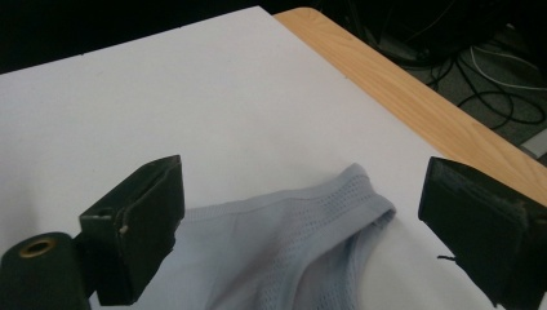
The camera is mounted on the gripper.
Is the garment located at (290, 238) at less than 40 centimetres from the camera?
Yes
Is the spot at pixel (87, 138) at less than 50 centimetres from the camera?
Yes
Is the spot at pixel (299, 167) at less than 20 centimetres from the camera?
No
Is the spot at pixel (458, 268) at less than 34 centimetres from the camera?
Yes
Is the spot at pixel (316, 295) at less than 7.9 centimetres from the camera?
No
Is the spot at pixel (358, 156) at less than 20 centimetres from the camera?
No
